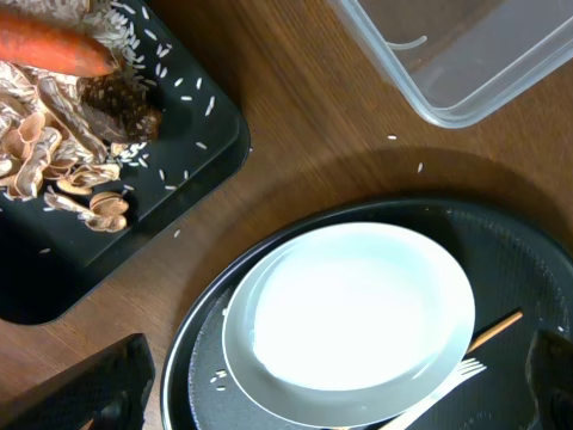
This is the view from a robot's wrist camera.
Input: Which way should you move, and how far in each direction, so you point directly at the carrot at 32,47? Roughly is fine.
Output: Slide 146 millimetres to the left and 64 millimetres up.
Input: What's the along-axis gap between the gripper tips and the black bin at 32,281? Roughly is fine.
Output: Estimated 135 millimetres.
